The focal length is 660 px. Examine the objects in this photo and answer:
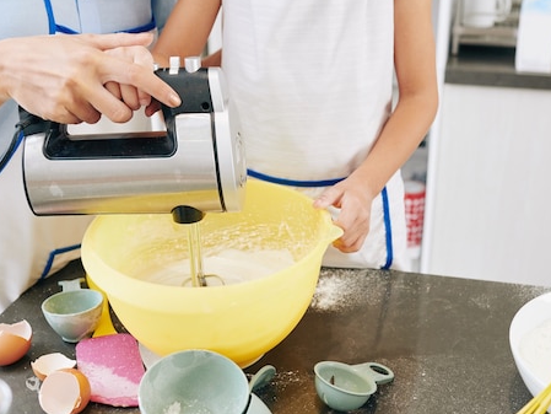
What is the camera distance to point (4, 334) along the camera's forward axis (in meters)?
0.85

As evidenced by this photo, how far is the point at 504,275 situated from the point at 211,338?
163 cm

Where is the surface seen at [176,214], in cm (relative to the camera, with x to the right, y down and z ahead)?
(-12, 1, 77)

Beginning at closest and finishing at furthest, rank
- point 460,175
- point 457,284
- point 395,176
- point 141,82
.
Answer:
point 141,82, point 457,284, point 395,176, point 460,175

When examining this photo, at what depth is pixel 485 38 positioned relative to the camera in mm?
2080

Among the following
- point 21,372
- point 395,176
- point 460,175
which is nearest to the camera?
point 21,372

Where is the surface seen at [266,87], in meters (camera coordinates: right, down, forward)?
(-0.01, -0.20, 1.13)

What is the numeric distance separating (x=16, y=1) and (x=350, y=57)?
51cm

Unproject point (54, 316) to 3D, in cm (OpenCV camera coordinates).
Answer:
(-29, 14, 88)

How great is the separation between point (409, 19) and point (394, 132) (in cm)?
19

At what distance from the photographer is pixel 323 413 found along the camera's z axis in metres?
0.76

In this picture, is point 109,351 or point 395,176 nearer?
point 109,351

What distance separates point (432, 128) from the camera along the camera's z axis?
6.63 feet

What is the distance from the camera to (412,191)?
2292mm

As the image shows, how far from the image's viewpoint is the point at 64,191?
744 mm

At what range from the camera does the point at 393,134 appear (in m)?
1.15

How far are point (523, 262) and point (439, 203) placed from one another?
33cm

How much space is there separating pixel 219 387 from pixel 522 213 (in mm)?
1578

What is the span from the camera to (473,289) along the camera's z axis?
998 mm

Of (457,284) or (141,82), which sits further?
(457,284)

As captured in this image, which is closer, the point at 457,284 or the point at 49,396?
the point at 49,396

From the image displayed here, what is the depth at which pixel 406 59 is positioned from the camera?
3.83ft

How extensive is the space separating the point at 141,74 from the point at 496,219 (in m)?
1.64
